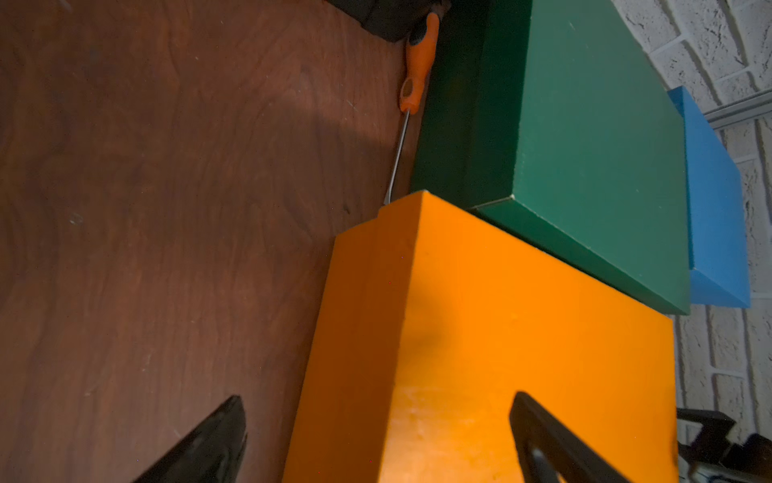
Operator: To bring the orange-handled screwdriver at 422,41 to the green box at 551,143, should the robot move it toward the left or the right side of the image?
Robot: right
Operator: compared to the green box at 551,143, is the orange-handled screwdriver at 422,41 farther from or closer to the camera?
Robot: farther
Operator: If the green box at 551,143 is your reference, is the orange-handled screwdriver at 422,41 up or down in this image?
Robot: up
